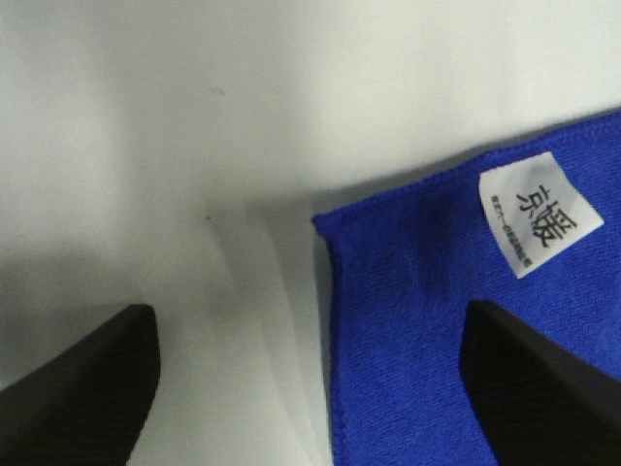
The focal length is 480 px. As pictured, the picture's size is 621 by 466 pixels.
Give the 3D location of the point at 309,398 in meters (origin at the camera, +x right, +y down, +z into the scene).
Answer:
(0.000, 0.059, 0.152)

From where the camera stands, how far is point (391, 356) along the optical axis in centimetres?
15.4

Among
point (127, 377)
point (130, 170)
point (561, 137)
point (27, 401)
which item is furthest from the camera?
point (561, 137)

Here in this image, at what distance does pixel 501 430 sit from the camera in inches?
4.02

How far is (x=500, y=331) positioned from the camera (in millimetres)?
101

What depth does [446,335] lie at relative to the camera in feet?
0.518

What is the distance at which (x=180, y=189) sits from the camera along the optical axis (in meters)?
0.129

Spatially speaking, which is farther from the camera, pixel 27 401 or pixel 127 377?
pixel 127 377

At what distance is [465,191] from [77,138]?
0.361 feet

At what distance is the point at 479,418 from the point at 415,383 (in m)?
0.047

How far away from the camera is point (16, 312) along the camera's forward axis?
124 millimetres

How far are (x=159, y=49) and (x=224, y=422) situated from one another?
0.355 feet

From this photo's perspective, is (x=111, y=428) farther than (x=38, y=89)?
No

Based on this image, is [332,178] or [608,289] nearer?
[332,178]

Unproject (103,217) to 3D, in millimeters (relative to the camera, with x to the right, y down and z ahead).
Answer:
(-53, 2, 125)

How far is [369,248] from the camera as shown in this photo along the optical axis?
143 mm

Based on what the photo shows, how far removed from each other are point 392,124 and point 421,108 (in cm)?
1.0

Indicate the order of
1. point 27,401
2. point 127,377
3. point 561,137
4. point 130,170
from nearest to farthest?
point 27,401 < point 127,377 < point 130,170 < point 561,137

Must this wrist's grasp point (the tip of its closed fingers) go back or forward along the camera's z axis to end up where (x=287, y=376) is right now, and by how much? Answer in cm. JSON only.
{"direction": "forward", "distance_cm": 2.8}

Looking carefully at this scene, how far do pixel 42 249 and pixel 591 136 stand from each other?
16.7 centimetres

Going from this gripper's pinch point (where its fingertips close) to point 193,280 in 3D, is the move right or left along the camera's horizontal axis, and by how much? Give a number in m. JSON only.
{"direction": "left", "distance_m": 0.032}

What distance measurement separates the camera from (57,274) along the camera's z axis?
0.125m

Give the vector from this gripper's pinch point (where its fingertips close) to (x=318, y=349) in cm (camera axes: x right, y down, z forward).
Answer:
(0.3, 1.1, 2.9)

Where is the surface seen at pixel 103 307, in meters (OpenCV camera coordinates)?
(-0.055, 0.026, 0.130)

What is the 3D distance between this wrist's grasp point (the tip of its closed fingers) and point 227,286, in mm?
31

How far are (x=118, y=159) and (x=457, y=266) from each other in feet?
0.345

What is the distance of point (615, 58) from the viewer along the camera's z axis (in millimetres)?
159
